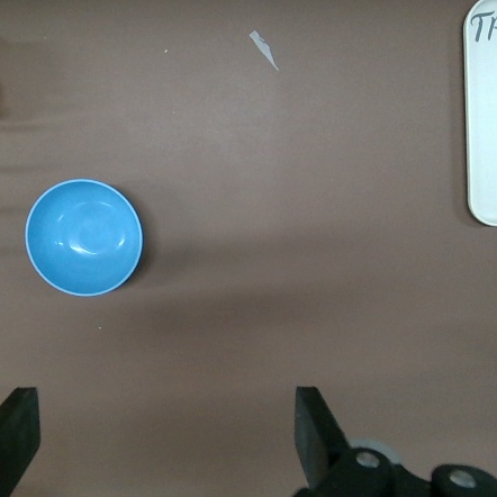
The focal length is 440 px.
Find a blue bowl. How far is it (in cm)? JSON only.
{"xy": [83, 232], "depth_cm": 52.9}
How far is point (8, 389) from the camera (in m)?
0.57
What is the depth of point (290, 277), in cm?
54.3
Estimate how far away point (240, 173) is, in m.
0.53
